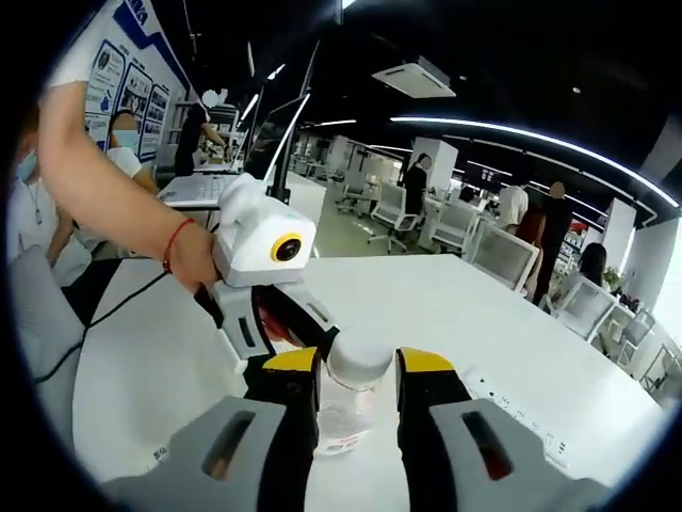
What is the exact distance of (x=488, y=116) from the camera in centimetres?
307.6

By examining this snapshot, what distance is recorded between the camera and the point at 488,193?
117.02 inches

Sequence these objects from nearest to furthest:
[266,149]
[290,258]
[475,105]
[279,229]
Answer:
[279,229] → [290,258] → [266,149] → [475,105]

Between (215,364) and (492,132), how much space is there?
5.416 meters

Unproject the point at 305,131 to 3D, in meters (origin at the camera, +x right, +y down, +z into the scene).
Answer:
(-1.171, -2.792, 4.816)

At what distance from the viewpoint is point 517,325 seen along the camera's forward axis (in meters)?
0.472

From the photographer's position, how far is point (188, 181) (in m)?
0.475

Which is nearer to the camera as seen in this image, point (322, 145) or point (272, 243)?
point (272, 243)

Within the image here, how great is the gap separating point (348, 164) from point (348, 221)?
68.85 inches

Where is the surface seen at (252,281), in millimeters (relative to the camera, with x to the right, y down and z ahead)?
(-78, 25, 159)

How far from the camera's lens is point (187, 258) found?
0.177 m

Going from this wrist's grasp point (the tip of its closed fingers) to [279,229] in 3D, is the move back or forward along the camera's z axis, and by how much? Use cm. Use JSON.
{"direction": "forward", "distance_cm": 2.1}

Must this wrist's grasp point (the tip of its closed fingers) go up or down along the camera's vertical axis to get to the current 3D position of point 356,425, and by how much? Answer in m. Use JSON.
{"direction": "down", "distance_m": 0.050}

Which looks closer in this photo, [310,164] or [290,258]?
[290,258]

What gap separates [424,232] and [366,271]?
271.3 centimetres

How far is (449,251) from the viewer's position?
263.8cm

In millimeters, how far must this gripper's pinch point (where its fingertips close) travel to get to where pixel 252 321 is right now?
84

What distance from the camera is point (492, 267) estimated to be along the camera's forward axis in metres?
1.314

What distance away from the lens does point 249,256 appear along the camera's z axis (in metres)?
0.144

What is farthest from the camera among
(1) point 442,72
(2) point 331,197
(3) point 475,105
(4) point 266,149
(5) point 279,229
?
(2) point 331,197

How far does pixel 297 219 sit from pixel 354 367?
107 mm

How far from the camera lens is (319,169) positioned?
4998 millimetres

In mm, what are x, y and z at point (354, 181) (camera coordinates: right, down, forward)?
(6, -1455, 4819)

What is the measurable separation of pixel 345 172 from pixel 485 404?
514.6cm

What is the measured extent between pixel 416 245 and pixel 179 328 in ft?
10.824

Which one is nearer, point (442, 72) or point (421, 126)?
point (442, 72)

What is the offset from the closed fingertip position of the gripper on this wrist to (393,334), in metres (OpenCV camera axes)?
(0.059, 0.098, 0.248)
